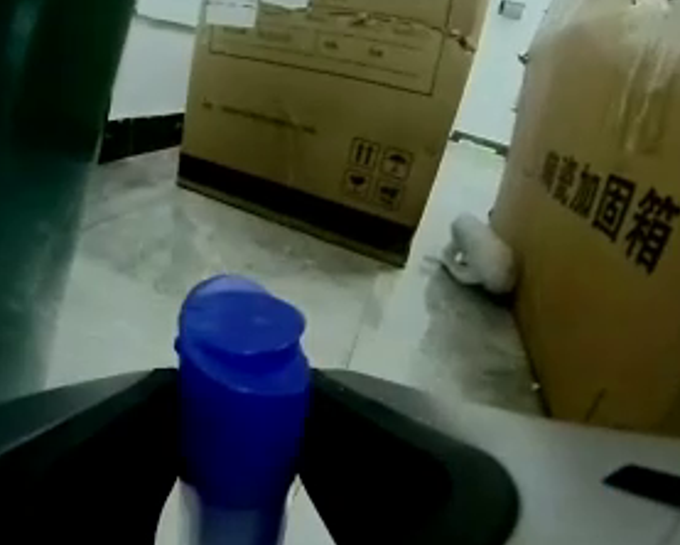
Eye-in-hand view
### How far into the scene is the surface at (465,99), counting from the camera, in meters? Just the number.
2.590

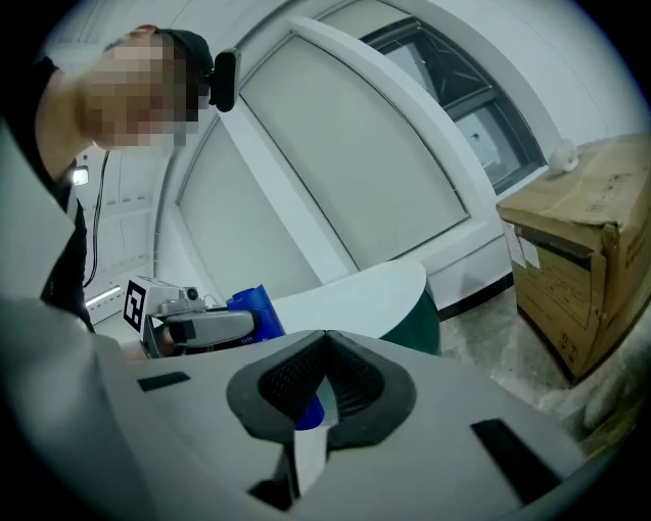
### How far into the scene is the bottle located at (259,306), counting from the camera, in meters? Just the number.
0.153

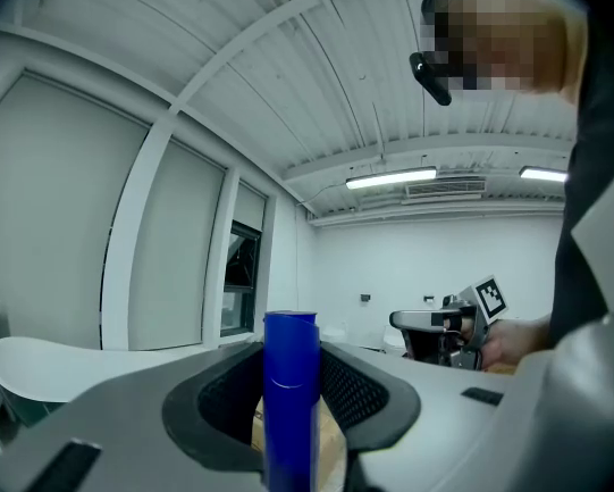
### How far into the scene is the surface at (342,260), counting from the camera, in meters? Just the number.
3.475

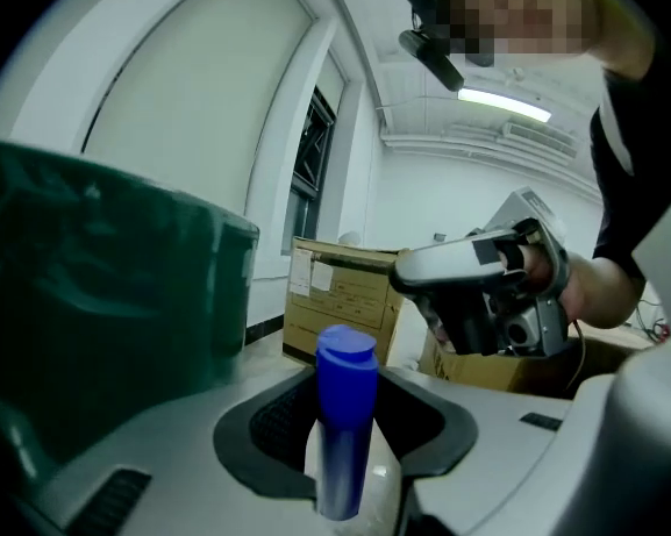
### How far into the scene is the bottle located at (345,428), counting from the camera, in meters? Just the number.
0.077

